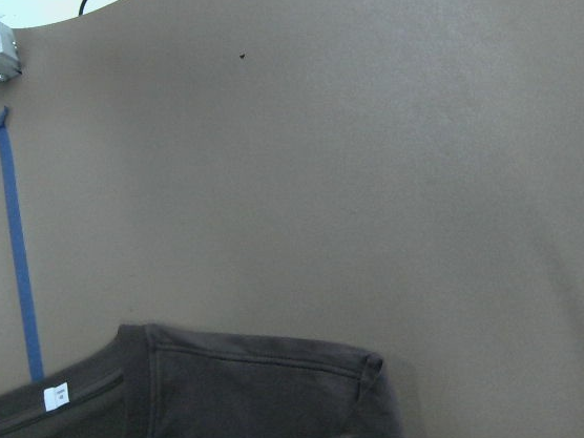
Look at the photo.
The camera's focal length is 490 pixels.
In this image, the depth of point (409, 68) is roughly 287 mm.
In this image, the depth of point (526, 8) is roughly 274 mm.
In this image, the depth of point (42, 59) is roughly 353 mm.
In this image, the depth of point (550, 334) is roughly 245 mm.
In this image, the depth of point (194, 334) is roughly 291 mm.
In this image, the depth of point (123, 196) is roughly 321 mm.
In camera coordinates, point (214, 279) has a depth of 297 mm.
